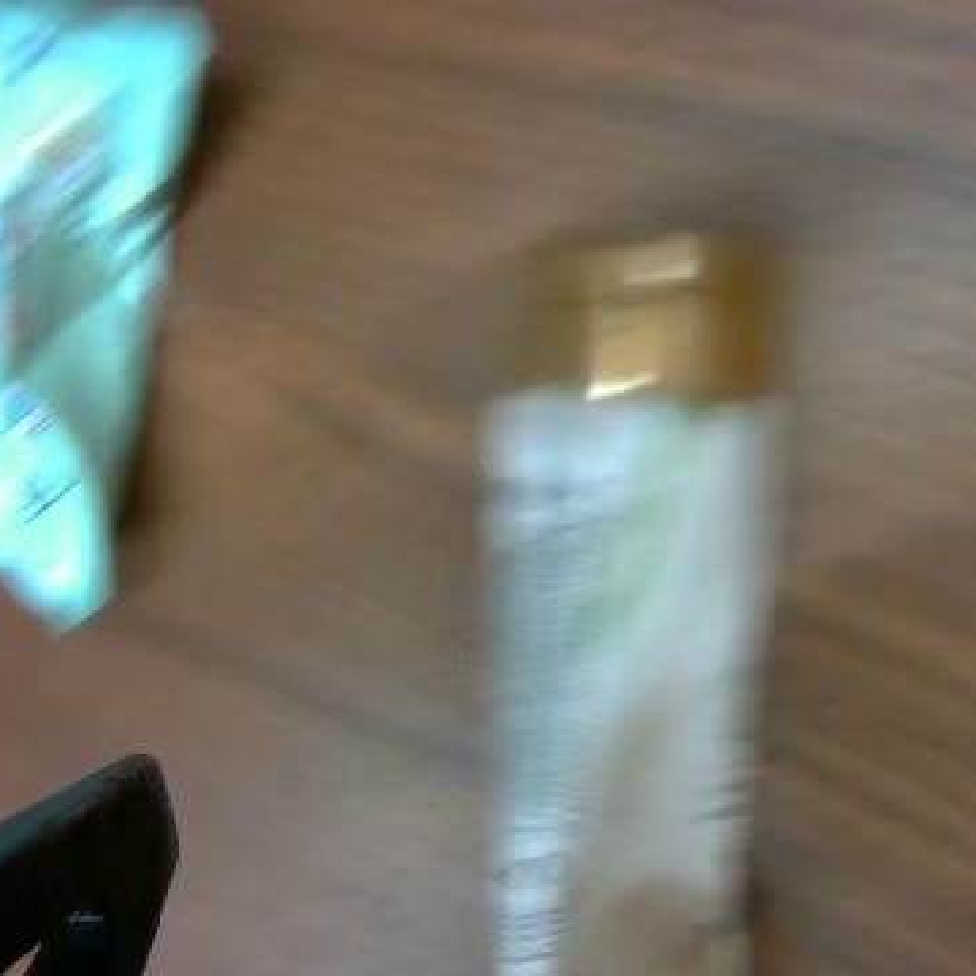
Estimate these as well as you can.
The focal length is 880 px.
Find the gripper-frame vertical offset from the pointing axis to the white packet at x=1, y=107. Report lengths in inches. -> 2.7 inches up
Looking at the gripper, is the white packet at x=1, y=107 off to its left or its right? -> left
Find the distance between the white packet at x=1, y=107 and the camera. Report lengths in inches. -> 6.9 inches
